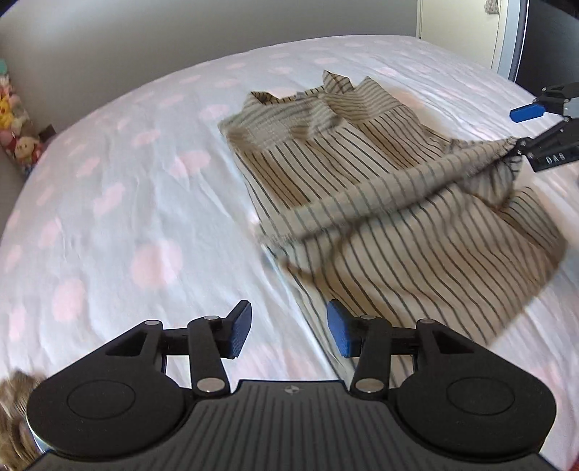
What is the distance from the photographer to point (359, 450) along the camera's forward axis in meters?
0.039

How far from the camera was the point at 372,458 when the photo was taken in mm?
37

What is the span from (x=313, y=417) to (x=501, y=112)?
0.728m

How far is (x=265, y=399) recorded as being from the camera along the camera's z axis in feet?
0.181

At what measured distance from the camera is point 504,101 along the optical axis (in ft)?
1.627

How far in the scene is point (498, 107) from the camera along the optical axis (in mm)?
466

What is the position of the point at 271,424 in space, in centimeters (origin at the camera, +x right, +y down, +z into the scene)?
(-0.5, 3.9, 4.7)

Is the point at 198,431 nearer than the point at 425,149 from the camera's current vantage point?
Yes

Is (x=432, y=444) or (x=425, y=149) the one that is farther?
(x=425, y=149)

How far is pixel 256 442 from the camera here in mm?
42

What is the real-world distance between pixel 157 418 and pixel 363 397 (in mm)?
48

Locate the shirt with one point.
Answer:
(390,203)

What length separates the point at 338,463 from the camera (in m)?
0.037

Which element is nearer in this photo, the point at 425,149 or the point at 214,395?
the point at 214,395

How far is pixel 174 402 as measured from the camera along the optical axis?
0.164 feet

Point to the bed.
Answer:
(119, 203)

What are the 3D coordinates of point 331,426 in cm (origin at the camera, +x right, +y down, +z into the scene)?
(0.8, 3.9, 4.7)

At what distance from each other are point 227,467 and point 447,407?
1.91 inches
